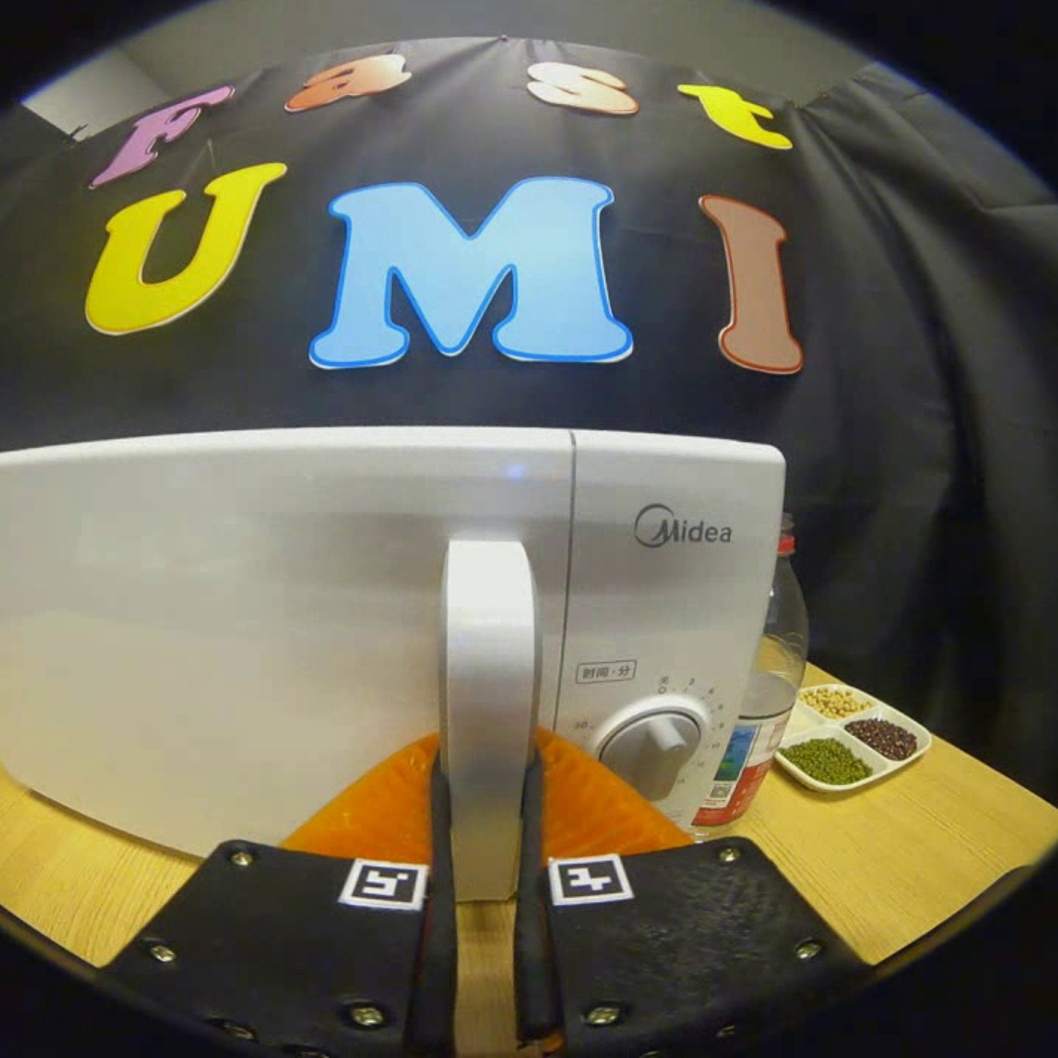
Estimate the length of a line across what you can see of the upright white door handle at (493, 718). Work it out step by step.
Real size: about 2.2 cm
Edges: (439, 718), (533, 718)
Apparent size = 533 - 439 = 94 px
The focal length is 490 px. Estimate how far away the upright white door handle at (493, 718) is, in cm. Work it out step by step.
Depth = focal length * real size / apparent size = 490 * 2.2 / 94 = 11.5 cm
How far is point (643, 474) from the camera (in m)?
0.132
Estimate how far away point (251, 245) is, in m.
0.445
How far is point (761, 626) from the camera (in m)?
0.147
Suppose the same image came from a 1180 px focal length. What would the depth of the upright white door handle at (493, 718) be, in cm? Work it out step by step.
Depth = focal length * real size / apparent size = 1180 * 2.2 / 94 = 27.6 cm
